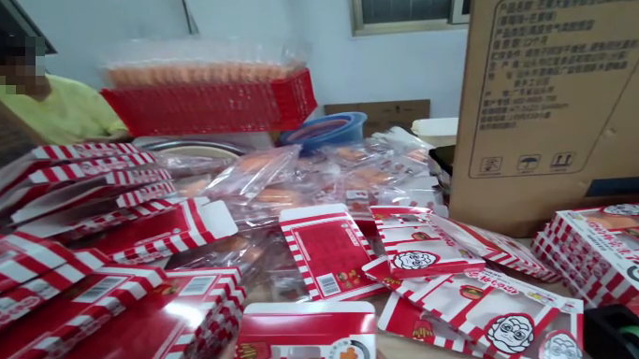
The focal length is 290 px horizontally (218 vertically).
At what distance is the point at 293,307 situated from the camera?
0.27 meters

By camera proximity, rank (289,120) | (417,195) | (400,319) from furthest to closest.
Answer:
1. (289,120)
2. (417,195)
3. (400,319)

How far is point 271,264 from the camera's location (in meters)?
0.54

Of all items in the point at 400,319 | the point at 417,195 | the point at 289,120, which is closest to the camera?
the point at 400,319

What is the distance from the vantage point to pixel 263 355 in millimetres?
240

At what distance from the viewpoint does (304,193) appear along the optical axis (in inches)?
23.96

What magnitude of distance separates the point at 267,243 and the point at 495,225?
1.454ft

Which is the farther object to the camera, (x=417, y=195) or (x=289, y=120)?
(x=289, y=120)

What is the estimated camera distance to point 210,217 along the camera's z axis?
0.52 metres

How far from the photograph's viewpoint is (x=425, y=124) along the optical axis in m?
1.14

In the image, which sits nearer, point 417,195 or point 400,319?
point 400,319

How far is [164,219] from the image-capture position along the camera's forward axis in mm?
528

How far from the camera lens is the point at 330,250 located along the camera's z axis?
0.47 m

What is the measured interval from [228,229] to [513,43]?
495 mm

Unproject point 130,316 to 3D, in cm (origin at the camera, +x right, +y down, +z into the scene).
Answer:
(-18.7, 18.2, 29.8)

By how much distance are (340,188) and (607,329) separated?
0.57m

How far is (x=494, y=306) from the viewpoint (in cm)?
30.9

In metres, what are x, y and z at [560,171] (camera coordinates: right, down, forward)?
(0.384, -0.022, 0.429)

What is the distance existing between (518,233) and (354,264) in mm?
348

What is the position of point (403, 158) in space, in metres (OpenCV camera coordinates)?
(0.240, -0.078, 0.844)

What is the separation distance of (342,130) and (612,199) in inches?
28.48

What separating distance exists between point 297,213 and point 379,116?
5.445ft
